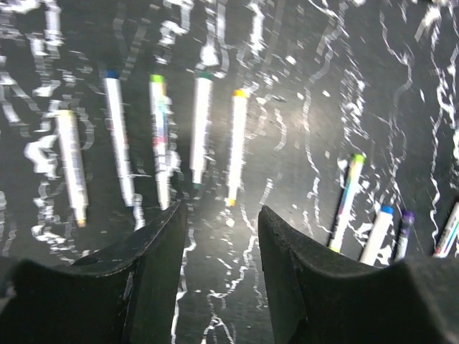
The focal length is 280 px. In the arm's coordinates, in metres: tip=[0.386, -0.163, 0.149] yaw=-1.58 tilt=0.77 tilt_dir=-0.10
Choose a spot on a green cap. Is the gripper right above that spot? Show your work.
Green cap: at (359, 158)
Where the gripper would land: (212, 178)
Error right in the picture ≈ 0.149 m
Error up in the picture ≈ 0.021 m
Picture right, in the arm's axes = (cos(yaw), sin(yaw)) = (cos(-1.58), sin(-1.58)) = (-0.009, -1.000)
Picture up, in the arm's axes = (-sin(yaw), cos(yaw)) = (1.000, -0.009)
Move = error right × picture right + error up × picture up = 0.149 × (-0.009, -1.000) + 0.021 × (1.000, -0.009) = (0.020, -0.149) m
Goal = tip + move = (0.386, -0.163) + (0.020, -0.149) = (0.406, -0.312) m
Distance to move = √(0.020² + (-0.149)²) = 0.150 m
Lined up (within 0.02 m)? 0.150 ≥ 0.02, so no
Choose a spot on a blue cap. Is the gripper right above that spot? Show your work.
Blue cap: at (388, 209)
Where the gripper would land: (212, 178)
Error right in the picture ≈ 0.183 m
Error up in the picture ≈ -0.033 m
Picture right, in the arm's axes = (cos(yaw), sin(yaw)) = (cos(-1.58), sin(-1.58)) = (-0.009, -1.000)
Picture up, in the arm's axes = (-sin(yaw), cos(yaw)) = (1.000, -0.009)
Move = error right × picture right + error up × picture up = 0.183 × (-0.009, -1.000) + (-0.033) × (1.000, -0.009) = (-0.035, -0.183) m
Goal = tip + move = (0.386, -0.163) + (-0.035, -0.183) = (0.351, -0.346) m
Distance to move = √((-0.035)² + (-0.183)²) = 0.186 m
Lined up (within 0.02 m)? 0.186 ≥ 0.02, so no
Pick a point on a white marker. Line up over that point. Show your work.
White marker: at (69, 141)
Where the gripper would land: (212, 178)
Error right in the picture ≈ -0.136 m
Error up in the picture ≈ 0.037 m
Picture right, in the arm's axes = (cos(yaw), sin(yaw)) = (cos(-1.58), sin(-1.58)) = (-0.009, -1.000)
Picture up, in the arm's axes = (-sin(yaw), cos(yaw)) = (1.000, -0.009)
Move = error right × picture right + error up × picture up = -0.136 × (-0.009, -1.000) + 0.037 × (1.000, -0.009) = (0.038, 0.136) m
Goal = tip + move = (0.386, -0.163) + (0.038, 0.136) = (0.424, -0.027) m
Distance to move = √(0.038² + 0.136²) = 0.141 m
Lined up to begin with (within 0.02 m)? 0.141 ≥ 0.02, so no
